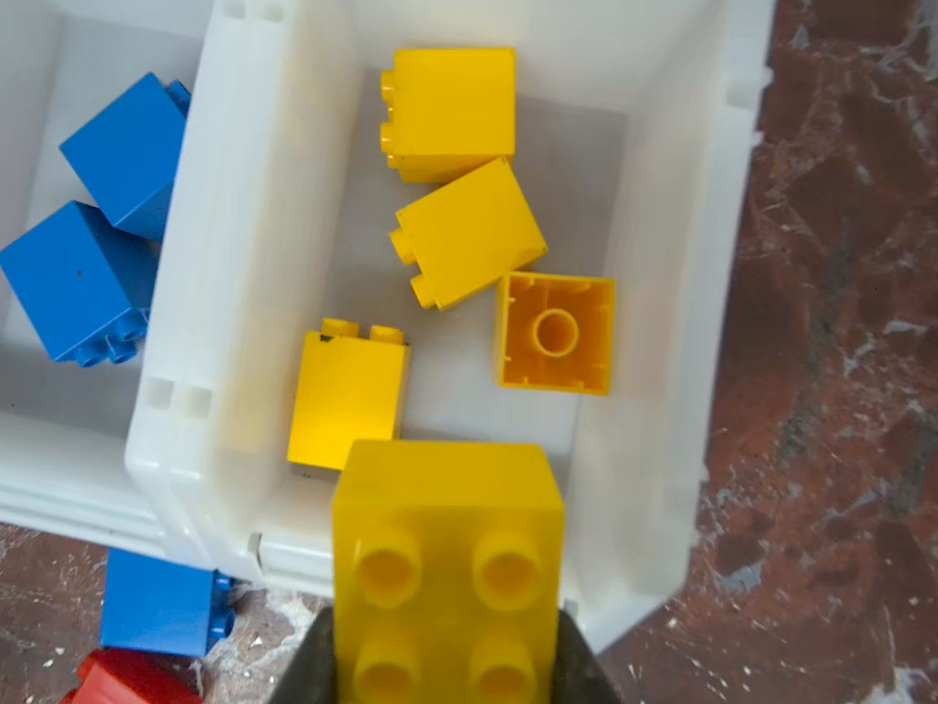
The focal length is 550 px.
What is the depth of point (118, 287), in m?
0.17
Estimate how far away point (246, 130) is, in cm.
13.0
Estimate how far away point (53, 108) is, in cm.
21.3
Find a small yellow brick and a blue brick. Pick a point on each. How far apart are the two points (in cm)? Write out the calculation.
Small yellow brick: at (447, 91), depth ≈ 17.4 cm
Blue brick: at (79, 270), depth ≈ 17.6 cm
Offset in the image plane ≈ 12.9 cm
Depth offset = 17.6 - 17.4 = 0.2 cm
Distance = √(offset in the image plane² + depth offset²) = √(12.9² + 0.2²) = 12.9 cm
